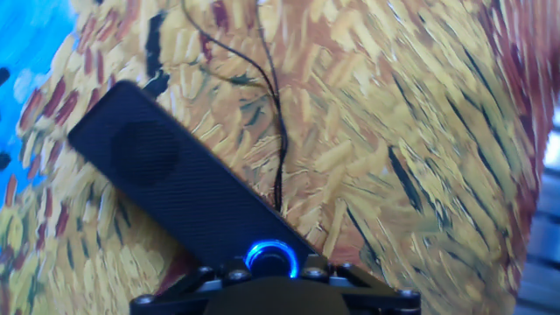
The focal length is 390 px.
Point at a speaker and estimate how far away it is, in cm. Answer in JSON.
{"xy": [154, 161], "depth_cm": 26.0}
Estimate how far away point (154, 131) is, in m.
0.259
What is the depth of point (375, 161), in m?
0.340
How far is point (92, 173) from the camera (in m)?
0.308
